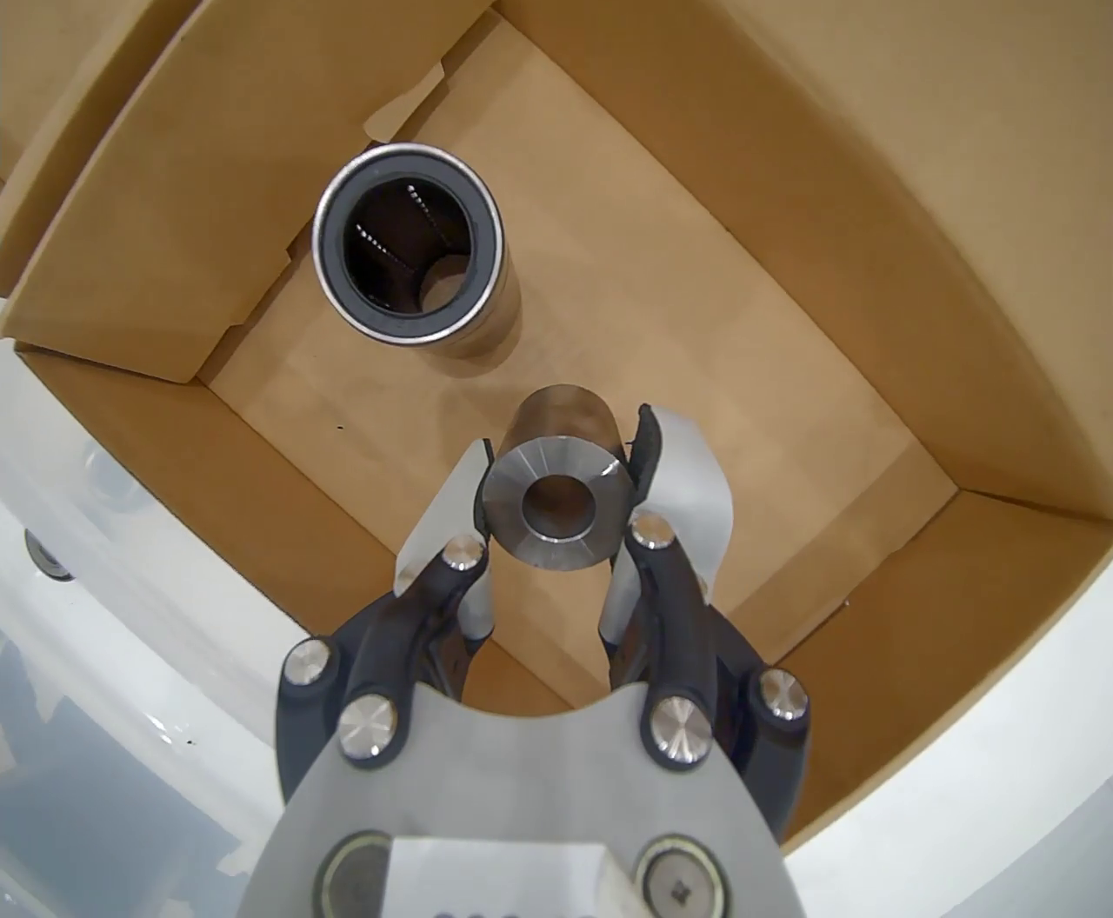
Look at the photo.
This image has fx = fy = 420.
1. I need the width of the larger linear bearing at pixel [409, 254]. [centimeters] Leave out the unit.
5.0
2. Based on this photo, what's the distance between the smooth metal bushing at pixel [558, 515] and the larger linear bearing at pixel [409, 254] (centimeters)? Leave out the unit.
10.5
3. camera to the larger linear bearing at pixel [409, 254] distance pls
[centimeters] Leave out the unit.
14.4
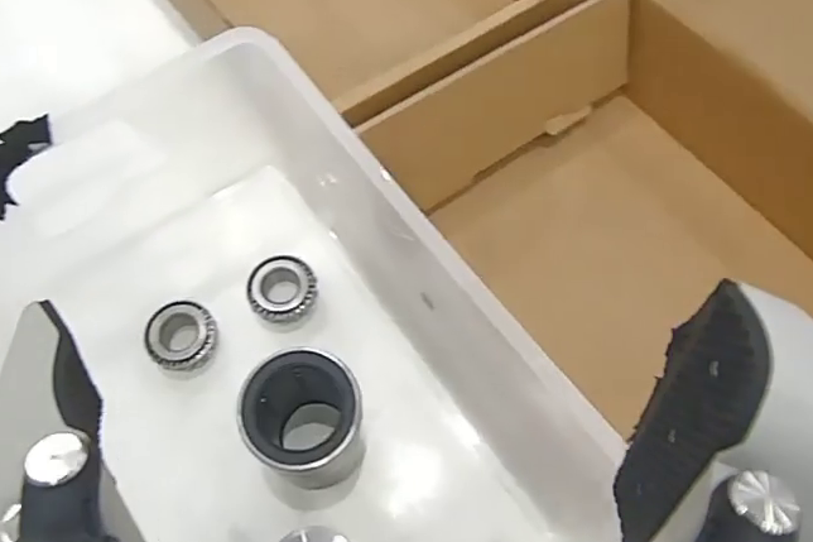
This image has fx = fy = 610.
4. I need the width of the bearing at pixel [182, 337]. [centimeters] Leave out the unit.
3.8
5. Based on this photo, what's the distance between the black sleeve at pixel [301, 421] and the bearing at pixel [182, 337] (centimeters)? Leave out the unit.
8.5
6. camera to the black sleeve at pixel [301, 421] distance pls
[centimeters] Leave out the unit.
29.8
